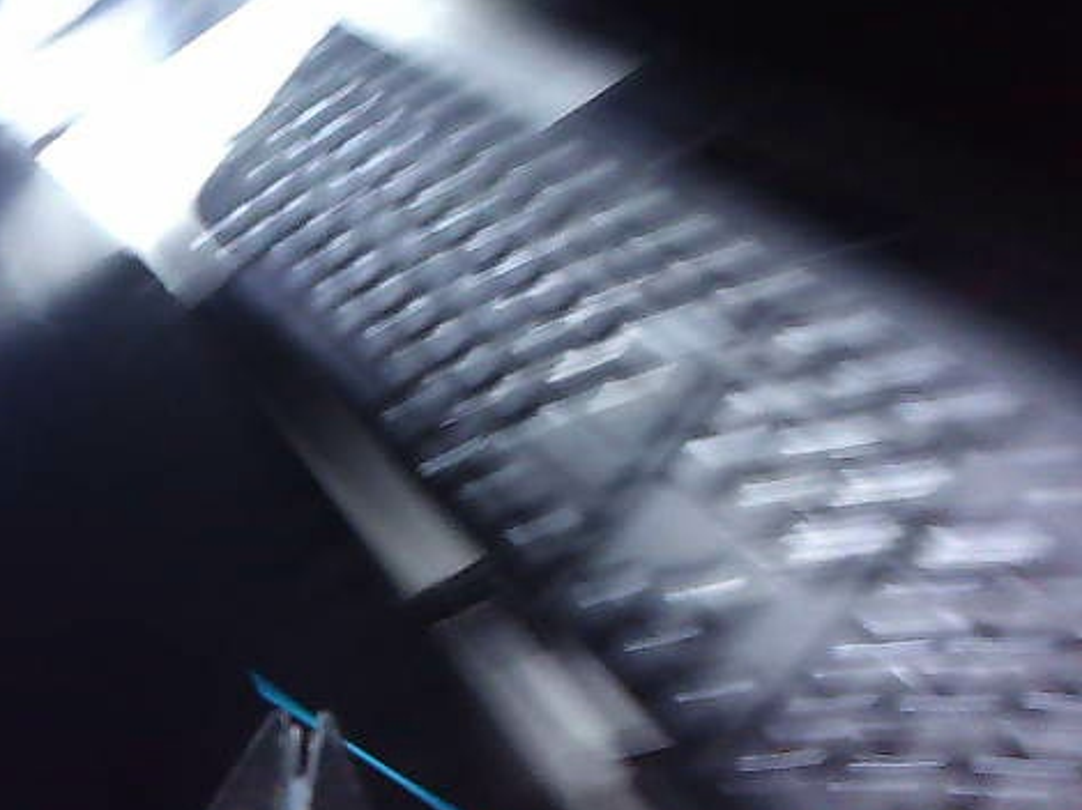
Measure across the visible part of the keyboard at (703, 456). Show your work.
Actual size ≈ 14.7 cm
Edge pixels: (583, 642), (840, 247)
Apparent size = √((840 − 583)² + (642 − 247)²) = 471 px
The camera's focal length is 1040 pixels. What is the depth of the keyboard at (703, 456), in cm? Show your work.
Distance from the camera = focal length × actual size / apparent size = 1040 × 14.7 / 471 = 32.5 cm
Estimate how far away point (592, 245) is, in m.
0.385
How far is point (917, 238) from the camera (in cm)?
32.2
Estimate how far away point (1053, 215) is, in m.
0.314
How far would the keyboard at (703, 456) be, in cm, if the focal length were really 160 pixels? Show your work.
Distance from the camera = focal length × actual size / apparent size = 160 × 14.7 / 471 = 5.0 cm
